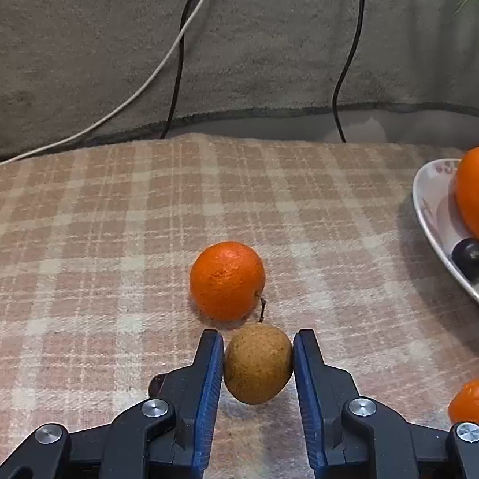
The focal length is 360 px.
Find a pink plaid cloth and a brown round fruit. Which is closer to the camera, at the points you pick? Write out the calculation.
Pink plaid cloth: pixel (26, 296), depth ≈ 15.8 cm
Brown round fruit: pixel (257, 364), depth ≈ 11.8 cm
Depths: 11.8 < 15.8
Closer: brown round fruit
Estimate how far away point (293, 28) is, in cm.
24.4
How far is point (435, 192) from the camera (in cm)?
23.0
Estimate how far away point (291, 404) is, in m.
0.144
